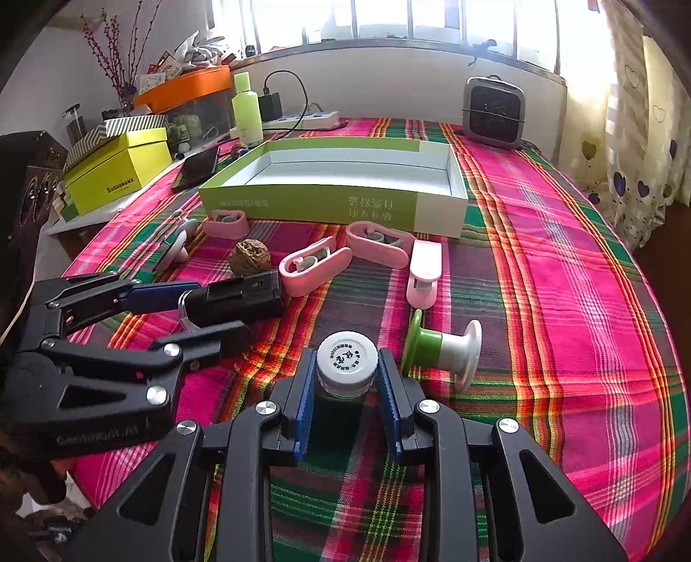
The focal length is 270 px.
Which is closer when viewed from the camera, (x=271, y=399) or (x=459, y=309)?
(x=271, y=399)

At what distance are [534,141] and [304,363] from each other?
801mm

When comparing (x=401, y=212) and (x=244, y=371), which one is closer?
(x=244, y=371)

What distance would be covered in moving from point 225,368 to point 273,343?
0.100 ft

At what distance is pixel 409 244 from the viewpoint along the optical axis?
0.172 m

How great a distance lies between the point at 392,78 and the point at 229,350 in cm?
70.5

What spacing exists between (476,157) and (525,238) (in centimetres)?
21.1

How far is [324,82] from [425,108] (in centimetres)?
27.3

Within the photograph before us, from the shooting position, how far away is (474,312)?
0.471ft

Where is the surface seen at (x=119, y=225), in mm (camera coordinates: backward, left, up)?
(-286, 337, 97)

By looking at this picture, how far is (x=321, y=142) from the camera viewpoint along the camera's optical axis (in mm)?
296

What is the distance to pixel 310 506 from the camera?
82 millimetres

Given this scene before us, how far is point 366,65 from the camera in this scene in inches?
19.41

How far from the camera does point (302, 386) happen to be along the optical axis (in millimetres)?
90

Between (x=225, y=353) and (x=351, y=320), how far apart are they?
2.78 inches

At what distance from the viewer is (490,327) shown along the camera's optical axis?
0.442 feet

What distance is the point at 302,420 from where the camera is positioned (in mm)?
76

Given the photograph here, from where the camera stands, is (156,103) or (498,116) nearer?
(498,116)

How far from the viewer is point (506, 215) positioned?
21.2 cm

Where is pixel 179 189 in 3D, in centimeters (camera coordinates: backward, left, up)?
(-32.2, 24.4, 15.0)

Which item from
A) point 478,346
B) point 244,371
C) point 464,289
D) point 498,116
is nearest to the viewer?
point 478,346

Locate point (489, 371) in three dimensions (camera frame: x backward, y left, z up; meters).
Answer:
(-0.117, -0.075, -0.042)

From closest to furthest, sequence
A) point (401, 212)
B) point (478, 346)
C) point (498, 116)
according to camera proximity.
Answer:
1. point (478, 346)
2. point (401, 212)
3. point (498, 116)
